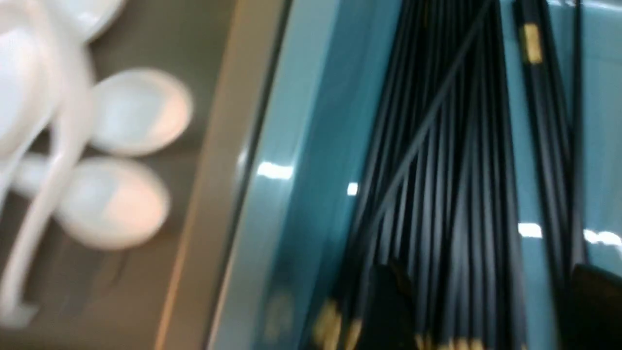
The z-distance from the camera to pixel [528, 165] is 20.1 centimeters.
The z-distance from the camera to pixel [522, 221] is 19.9 centimeters.
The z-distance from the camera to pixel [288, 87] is 13.4 centimeters.
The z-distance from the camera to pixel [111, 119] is 20.0 centimeters.
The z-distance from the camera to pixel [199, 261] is 13.5 centimeters.
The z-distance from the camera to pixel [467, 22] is 21.1 centimeters.
